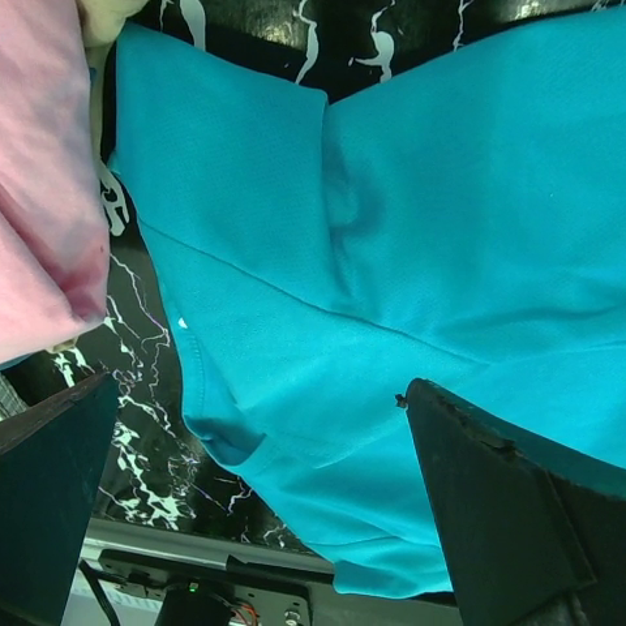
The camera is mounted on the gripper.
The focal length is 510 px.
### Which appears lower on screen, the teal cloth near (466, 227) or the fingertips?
The fingertips.

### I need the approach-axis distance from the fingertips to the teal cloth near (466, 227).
About 6.3 cm.

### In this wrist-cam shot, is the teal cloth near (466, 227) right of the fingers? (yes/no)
yes

